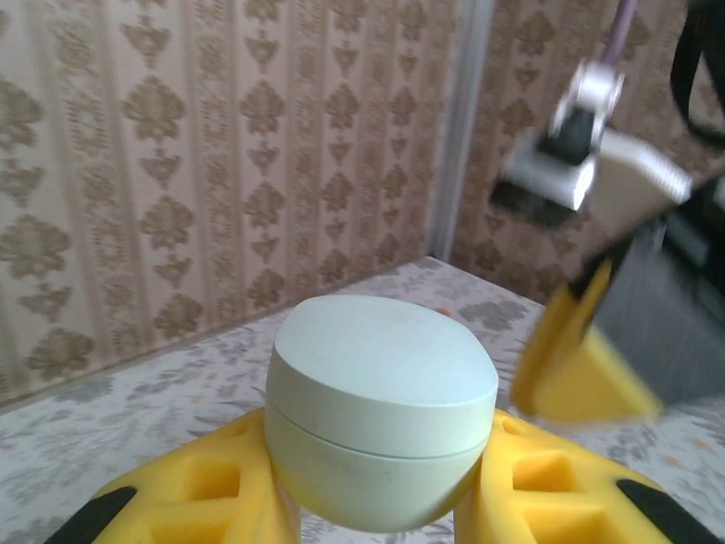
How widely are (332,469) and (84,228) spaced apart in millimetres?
533

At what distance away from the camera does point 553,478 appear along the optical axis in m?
0.069

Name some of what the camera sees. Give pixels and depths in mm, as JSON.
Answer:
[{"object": "charging case", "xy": [380, 408], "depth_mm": 60}]

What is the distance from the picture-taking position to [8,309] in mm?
465

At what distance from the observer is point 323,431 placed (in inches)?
2.44

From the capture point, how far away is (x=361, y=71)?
68.2 cm

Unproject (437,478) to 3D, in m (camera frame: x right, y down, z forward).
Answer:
(0.010, 0.030, 0.064)

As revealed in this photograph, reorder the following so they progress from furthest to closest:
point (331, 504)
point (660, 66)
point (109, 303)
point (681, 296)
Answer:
point (660, 66), point (109, 303), point (681, 296), point (331, 504)

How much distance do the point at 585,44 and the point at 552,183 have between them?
25.36 inches

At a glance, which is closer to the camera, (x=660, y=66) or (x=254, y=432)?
(x=254, y=432)

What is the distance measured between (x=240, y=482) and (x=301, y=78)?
2.070 feet

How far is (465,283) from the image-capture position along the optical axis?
83.1 centimetres

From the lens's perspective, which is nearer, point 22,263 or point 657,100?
point 22,263

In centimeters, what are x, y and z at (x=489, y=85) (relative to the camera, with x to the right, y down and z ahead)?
(23.0, -34.8, 81.6)

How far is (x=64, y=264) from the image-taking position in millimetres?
487

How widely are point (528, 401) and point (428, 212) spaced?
77.9cm

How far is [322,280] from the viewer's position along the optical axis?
2.586 ft

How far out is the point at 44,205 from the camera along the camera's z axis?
455 millimetres
